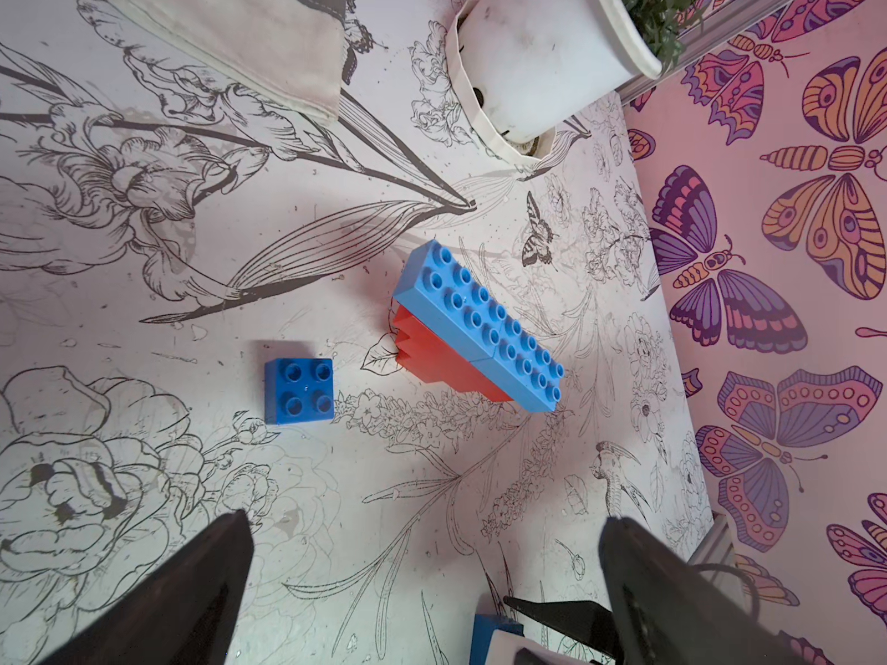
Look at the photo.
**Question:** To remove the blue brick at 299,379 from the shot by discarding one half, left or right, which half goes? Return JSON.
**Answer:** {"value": "left"}

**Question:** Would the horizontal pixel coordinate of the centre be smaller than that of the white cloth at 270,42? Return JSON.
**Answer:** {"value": "no"}

